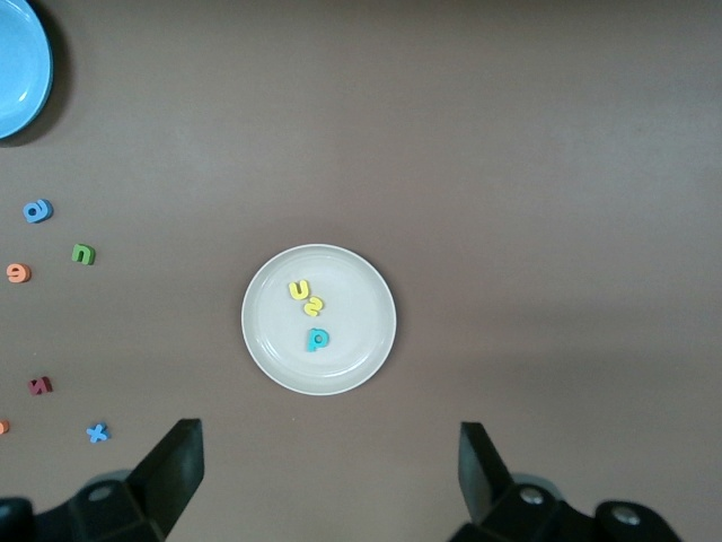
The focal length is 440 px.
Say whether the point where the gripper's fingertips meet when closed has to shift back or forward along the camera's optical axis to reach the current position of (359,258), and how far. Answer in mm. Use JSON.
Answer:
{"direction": "forward", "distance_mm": 384}

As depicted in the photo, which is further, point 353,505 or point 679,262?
point 353,505

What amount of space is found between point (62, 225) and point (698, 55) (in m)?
0.83

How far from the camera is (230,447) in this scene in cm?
61.5

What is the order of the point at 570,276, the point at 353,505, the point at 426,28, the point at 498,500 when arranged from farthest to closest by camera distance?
1. the point at 353,505
2. the point at 570,276
3. the point at 426,28
4. the point at 498,500

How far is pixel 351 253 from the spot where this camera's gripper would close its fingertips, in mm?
393

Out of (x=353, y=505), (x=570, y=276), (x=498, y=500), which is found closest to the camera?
(x=498, y=500)

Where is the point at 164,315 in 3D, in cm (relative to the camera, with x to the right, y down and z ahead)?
(-27.1, 5.8, 59.0)

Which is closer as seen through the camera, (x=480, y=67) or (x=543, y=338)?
(x=480, y=67)

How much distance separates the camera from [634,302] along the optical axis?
568mm

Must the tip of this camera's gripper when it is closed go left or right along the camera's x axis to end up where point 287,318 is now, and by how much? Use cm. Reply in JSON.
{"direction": "left", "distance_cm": 9.1}

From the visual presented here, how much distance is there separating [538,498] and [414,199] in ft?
1.57

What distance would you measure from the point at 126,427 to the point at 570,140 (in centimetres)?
71.3

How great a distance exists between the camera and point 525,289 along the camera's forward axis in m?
0.57

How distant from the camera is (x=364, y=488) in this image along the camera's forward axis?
0.62m

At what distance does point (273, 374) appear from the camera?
1.897 feet

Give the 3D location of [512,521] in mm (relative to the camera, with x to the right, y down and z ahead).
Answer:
(33, 55, 96)

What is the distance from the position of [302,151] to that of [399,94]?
0.461 ft

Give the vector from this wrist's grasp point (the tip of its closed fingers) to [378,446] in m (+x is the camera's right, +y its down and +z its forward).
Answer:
(0.031, 0.182, 0.443)

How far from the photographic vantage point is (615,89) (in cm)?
53.2

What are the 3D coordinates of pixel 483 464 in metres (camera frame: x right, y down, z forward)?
(0.033, 0.052, 0.119)

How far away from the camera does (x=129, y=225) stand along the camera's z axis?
0.57m

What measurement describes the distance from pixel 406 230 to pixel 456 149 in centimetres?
11.9

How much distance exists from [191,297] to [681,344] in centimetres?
65.7

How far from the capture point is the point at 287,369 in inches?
22.99

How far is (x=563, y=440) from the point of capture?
59.7 cm

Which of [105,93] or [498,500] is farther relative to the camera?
[105,93]
